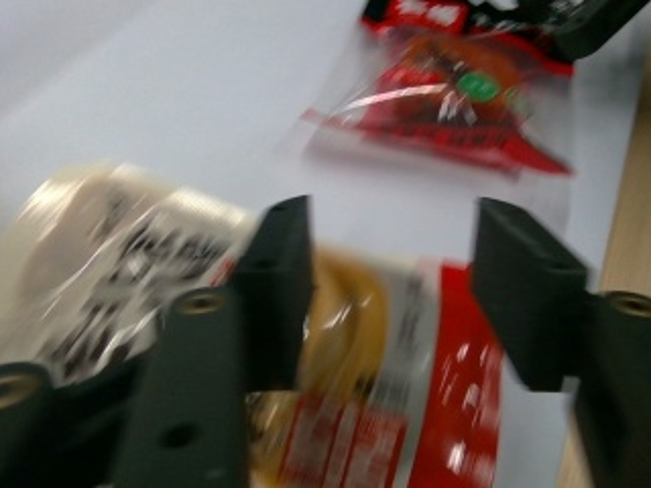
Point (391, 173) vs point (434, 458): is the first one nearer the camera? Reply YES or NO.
NO.
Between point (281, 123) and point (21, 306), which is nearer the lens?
Point (21, 306).
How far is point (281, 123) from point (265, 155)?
0.022m.
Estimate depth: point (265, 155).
0.194m.
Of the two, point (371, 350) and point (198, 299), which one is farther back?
Point (371, 350).
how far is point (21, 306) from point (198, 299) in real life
0.093m.
